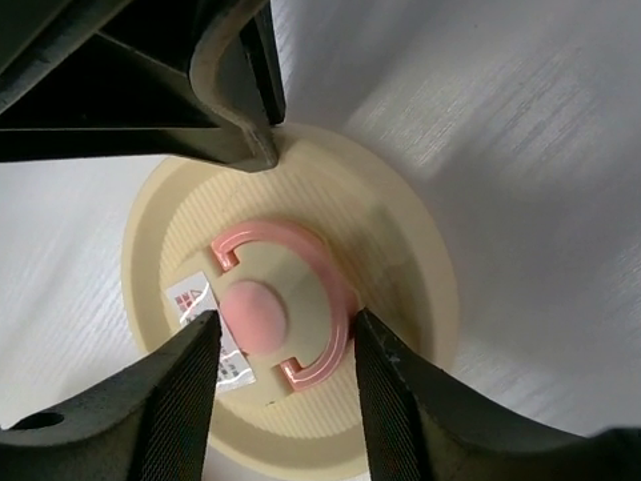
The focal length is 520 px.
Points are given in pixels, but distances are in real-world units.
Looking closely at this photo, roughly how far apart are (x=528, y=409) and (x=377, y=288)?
0.05 metres

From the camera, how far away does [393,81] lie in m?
0.15

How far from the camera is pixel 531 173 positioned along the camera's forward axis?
0.14m

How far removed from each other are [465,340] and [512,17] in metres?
0.09

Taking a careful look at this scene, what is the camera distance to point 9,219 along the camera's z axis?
0.797ft

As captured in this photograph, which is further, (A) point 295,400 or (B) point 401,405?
(A) point 295,400

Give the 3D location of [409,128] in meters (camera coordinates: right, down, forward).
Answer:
(0.025, -0.031, 0.146)

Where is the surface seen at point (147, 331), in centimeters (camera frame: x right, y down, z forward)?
(-6.3, 3.3, 18.7)

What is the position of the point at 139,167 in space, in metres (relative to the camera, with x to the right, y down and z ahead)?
(-0.069, -0.028, 0.196)

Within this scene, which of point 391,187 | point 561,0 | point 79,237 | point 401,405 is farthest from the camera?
point 79,237

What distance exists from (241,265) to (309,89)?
0.06 m

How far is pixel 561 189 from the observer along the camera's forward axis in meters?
0.13

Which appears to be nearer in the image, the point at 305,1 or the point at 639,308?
the point at 639,308

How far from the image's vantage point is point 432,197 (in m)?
0.15

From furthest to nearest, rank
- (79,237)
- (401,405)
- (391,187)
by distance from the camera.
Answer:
(79,237)
(391,187)
(401,405)

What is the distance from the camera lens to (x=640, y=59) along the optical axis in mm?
119

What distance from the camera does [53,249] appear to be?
23.2 centimetres

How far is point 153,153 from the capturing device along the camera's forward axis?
13.3 cm

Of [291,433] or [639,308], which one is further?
[291,433]

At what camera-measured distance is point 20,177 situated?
232mm

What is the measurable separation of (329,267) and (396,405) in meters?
0.06

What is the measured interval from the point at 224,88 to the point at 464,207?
8.2cm

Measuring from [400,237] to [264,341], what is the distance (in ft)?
0.18
